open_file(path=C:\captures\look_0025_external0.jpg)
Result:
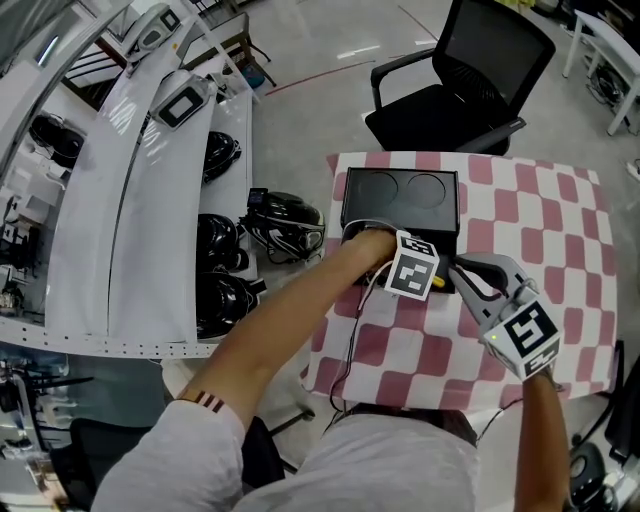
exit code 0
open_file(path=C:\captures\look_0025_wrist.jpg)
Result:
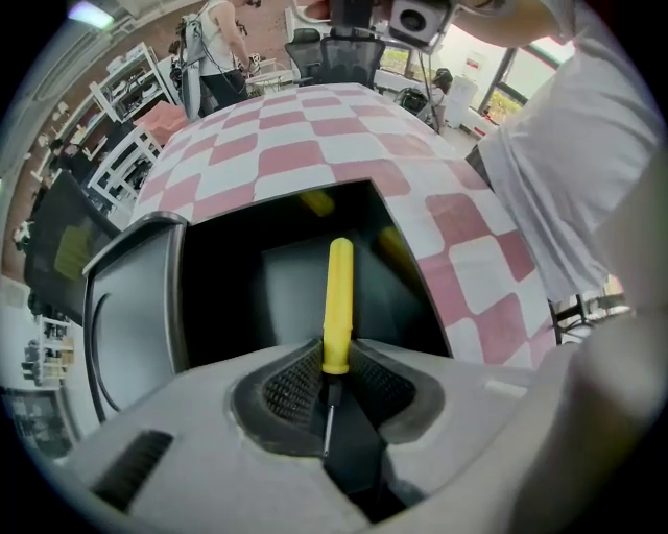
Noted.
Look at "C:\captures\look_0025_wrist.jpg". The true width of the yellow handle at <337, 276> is 1.8 cm.
